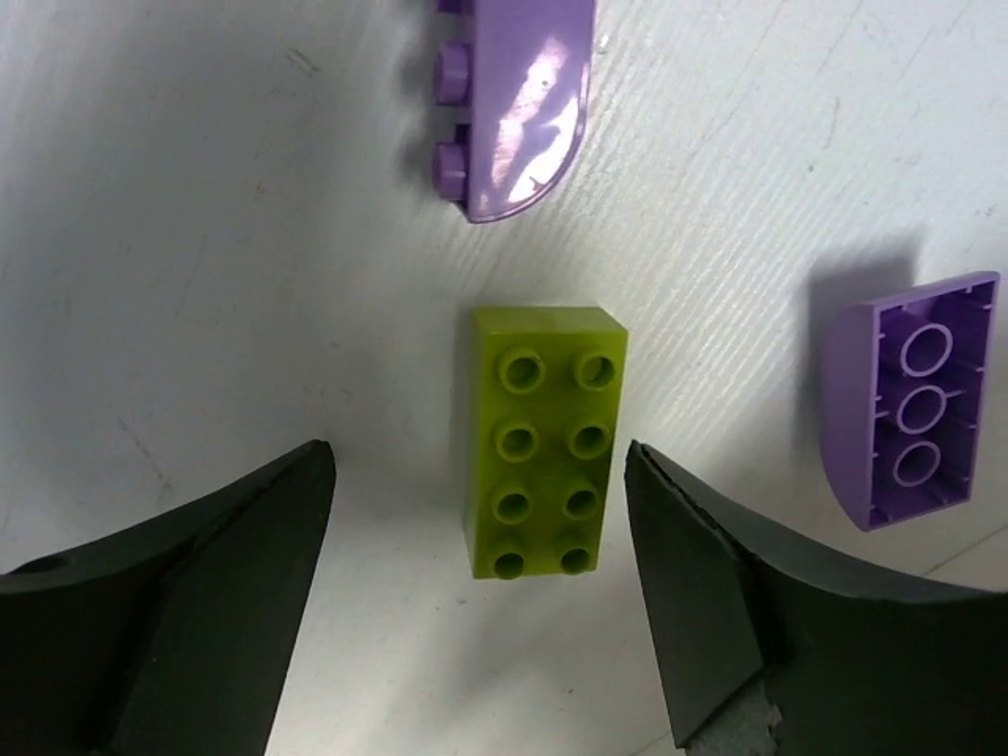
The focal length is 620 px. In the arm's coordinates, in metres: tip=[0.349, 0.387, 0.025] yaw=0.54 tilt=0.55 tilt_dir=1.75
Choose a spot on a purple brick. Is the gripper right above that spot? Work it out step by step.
Purple brick: pixel (904, 355)
Where the gripper would land: (478, 455)
Error right in the picture ~ 0.097 m
Error up in the picture ~ 0.026 m
Picture right, in the arm's axes = (cos(yaw), sin(yaw)) = (cos(0.54), sin(0.54)) = (0.858, 0.514)
Picture up, in the arm's axes = (-sin(yaw), cos(yaw)) = (-0.514, 0.858)
Move = error right * picture right + error up * picture up = 0.097 * (0.858, 0.514) + 0.026 * (-0.514, 0.858) = (0.070, 0.072) m
Target = tip + move = (0.349, 0.387) + (0.070, 0.072) = (0.419, 0.459) m
Length of the move = sqrt(0.070**2 + 0.072**2) = 0.100 m
Lined up (within 0.02 m)? 0.100 >= 0.02, so no
